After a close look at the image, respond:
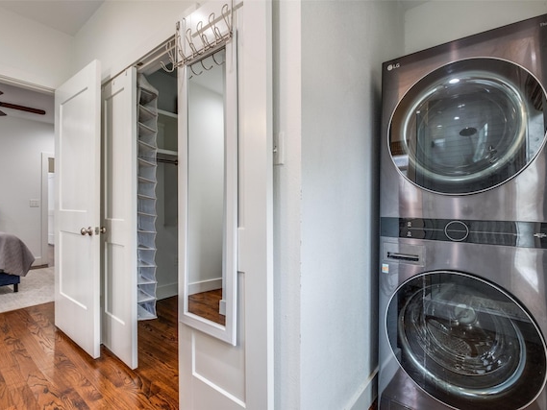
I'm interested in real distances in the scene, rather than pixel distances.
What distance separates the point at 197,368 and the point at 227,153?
1.03m

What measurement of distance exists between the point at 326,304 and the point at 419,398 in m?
0.68

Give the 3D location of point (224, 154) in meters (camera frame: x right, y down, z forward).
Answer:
(-0.21, -0.22, 1.24)

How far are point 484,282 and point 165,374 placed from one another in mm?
1918

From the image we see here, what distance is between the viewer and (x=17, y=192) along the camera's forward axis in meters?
5.07

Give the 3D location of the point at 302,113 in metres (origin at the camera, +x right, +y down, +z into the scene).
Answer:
(0.11, -0.34, 1.05)

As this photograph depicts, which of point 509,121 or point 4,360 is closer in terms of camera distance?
point 509,121

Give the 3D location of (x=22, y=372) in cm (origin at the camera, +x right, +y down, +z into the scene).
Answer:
(-165, 110, 192)

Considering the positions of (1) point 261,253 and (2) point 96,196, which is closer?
(1) point 261,253

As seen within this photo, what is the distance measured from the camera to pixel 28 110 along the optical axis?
4329 millimetres

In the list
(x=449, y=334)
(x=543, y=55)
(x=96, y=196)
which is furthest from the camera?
(x=96, y=196)

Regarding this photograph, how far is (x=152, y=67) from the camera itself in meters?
1.96

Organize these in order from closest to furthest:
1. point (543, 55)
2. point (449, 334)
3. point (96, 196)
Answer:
point (543, 55)
point (449, 334)
point (96, 196)

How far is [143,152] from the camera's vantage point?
7.40 feet

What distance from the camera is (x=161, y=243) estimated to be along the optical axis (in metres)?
3.35

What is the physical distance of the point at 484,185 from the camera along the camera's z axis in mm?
1159

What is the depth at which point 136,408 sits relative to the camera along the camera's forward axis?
5.18 feet

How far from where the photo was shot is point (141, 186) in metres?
2.27

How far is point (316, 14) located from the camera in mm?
1100

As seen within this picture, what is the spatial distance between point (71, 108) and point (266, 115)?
2089mm

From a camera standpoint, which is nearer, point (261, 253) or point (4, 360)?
point (261, 253)

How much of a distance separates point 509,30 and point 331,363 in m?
1.56

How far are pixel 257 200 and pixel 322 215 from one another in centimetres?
28
